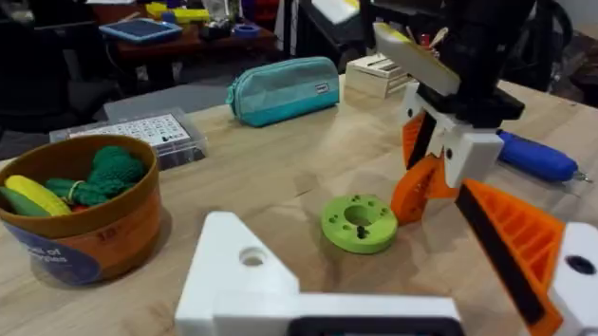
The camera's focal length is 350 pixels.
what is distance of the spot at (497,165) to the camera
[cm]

55.0

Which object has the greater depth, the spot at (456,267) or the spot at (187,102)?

spot at (187,102)

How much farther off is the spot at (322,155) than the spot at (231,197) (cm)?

9.8

